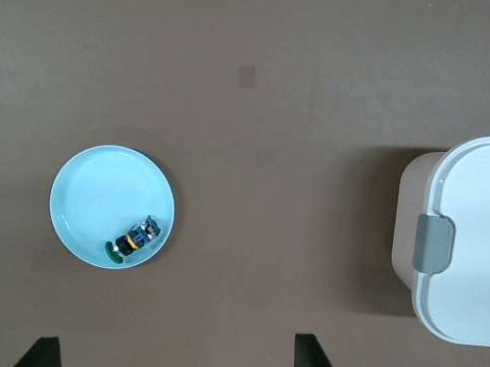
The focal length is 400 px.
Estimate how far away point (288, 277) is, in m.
0.609
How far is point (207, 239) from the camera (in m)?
0.606
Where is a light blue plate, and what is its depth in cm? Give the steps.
Location: (110, 187)
Edge pixels: (50, 207), (174, 207)
Span in the image = 174 - 50 = 124 px
Actual span ≈ 18.6 cm
Depth = focal length · actual span / span in the image = 400 · 18.6 / 124 = 60.0 cm
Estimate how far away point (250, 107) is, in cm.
57.3
